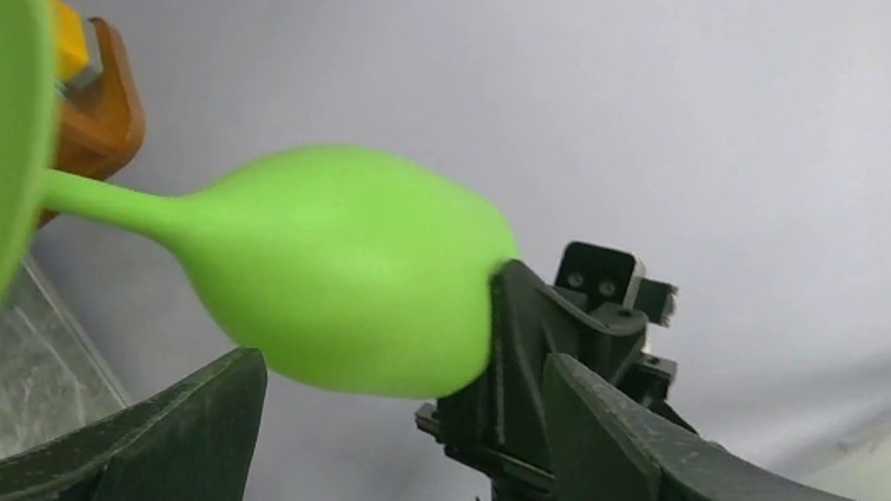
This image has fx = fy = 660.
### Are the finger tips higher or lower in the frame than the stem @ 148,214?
In the frame, the finger tips appear lower than the stem @ 148,214.

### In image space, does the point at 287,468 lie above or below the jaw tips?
In the photo, the point at 287,468 is below the jaw tips.

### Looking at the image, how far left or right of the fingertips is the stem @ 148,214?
For the stem @ 148,214: 65 mm left.

